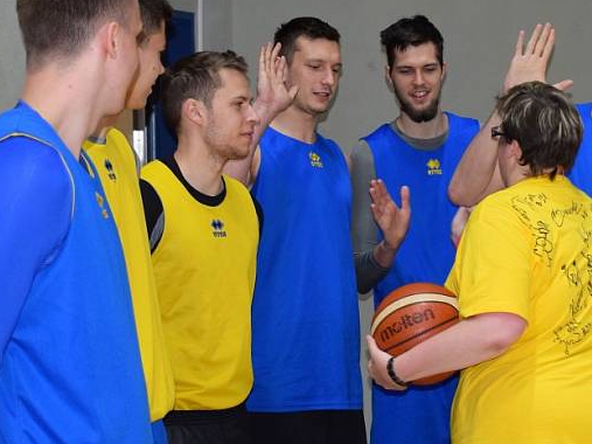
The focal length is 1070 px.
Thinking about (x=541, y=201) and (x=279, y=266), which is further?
(x=279, y=266)

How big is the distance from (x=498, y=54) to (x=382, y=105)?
0.70 meters

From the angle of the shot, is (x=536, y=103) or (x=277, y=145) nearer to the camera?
(x=536, y=103)

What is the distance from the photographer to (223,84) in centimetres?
288

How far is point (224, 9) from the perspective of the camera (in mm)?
4248

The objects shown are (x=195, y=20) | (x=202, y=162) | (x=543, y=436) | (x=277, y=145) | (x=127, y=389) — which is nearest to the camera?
(x=127, y=389)

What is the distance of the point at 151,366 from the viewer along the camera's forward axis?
1930 mm

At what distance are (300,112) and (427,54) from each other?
0.57m

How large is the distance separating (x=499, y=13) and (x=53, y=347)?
12.5 ft

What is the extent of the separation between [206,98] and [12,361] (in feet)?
4.66

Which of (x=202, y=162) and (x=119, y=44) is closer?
(x=119, y=44)

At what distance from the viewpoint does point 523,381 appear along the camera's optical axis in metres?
2.30

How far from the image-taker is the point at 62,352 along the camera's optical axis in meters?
1.56

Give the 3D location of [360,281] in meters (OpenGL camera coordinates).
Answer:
(0.22, -0.20, -3.58)

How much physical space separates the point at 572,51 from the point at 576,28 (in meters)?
0.11

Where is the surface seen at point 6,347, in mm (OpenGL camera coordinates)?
(-416, -181, -1556)

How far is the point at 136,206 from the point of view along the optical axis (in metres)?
2.09

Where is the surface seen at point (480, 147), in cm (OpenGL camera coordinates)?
(58, 23, -334)

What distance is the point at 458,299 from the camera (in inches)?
91.1

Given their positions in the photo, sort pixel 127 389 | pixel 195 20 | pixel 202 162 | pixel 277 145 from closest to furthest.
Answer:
pixel 127 389 < pixel 202 162 < pixel 277 145 < pixel 195 20

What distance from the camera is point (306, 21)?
3.52 metres

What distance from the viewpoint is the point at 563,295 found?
7.43ft

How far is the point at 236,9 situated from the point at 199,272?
1.96m
